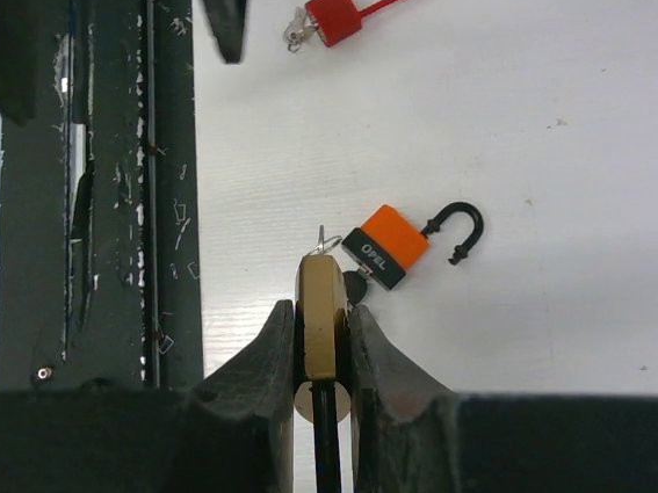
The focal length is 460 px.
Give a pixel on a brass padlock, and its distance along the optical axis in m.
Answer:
(322, 312), 0.127 m

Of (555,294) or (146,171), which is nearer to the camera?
(555,294)

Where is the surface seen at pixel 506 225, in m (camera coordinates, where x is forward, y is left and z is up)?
(0.311, -0.122, 0.014)

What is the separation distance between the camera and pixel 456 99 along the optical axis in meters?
0.330

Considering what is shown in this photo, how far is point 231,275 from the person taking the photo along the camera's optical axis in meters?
0.330

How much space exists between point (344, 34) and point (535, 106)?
148mm

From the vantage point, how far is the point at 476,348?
0.986 ft

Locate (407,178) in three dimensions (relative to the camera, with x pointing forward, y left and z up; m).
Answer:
(0.325, -0.056, 0.049)

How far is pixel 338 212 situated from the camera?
0.327 meters

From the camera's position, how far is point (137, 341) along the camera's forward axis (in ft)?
1.074

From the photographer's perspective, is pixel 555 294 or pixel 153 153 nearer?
pixel 555 294

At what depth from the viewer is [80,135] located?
361mm

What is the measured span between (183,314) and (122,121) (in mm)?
161

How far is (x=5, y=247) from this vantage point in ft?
1.148

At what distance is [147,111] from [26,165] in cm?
10.5

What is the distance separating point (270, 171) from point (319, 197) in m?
0.042

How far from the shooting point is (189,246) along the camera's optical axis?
0.353 meters

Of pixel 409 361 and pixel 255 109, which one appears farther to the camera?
pixel 255 109
